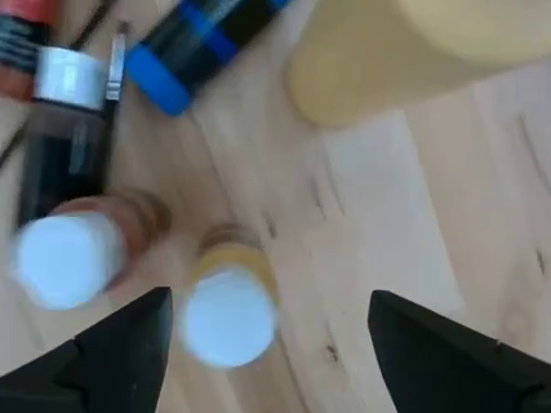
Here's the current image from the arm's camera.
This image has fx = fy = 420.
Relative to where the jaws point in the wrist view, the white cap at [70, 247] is 12 millimetres up.
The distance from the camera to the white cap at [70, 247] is 115 millimetres.
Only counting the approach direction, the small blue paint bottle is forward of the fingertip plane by 94 millimetres.
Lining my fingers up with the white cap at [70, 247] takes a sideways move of 55 millimetres left.
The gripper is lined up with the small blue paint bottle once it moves 20 millimetres left and 75 millimetres up.
